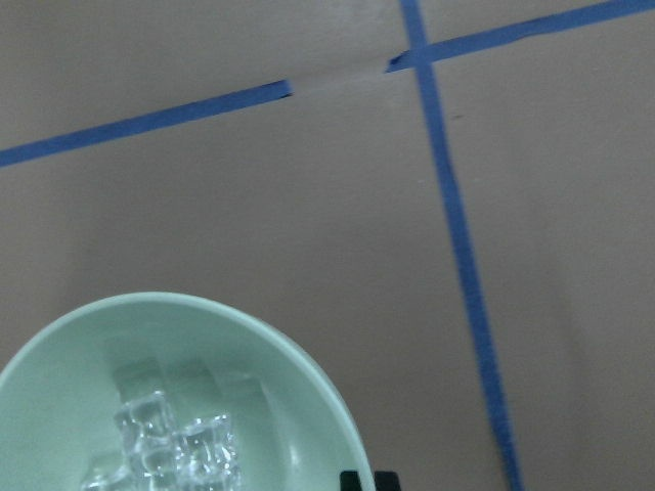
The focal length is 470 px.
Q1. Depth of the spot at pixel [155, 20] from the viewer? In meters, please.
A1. 0.270 m

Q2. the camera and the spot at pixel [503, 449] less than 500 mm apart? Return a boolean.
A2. true

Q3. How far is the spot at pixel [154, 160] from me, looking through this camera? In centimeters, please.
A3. 26.2 cm

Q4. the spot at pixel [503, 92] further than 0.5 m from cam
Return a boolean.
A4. false

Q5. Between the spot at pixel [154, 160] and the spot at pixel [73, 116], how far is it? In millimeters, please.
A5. 56 mm

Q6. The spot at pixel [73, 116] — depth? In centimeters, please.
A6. 26.8 cm

